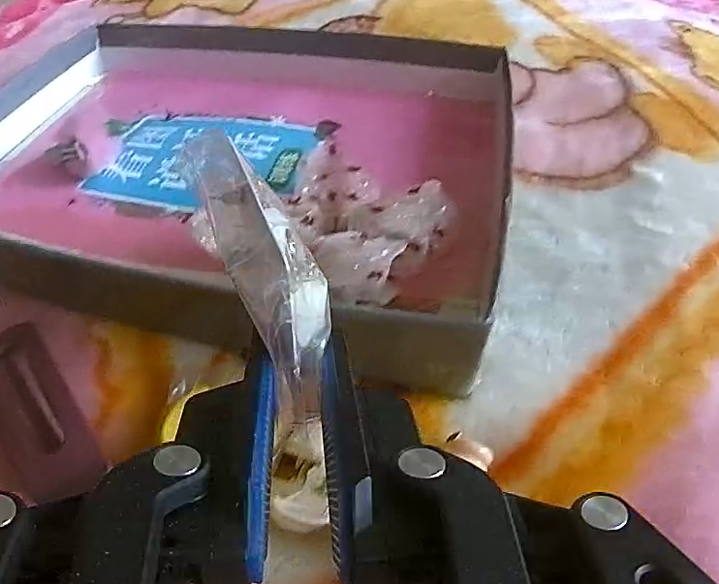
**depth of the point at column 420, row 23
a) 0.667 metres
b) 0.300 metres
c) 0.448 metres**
c)

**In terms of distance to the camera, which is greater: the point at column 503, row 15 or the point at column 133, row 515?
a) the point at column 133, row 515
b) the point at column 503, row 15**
b)

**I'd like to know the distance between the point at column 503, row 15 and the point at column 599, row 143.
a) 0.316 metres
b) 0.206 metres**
b)

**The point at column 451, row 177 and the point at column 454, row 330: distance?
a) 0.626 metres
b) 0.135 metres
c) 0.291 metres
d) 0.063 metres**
b)

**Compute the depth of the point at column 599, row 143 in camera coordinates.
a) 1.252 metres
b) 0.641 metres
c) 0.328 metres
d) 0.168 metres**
c)

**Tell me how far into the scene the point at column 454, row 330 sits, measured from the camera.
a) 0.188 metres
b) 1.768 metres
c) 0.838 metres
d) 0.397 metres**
a)

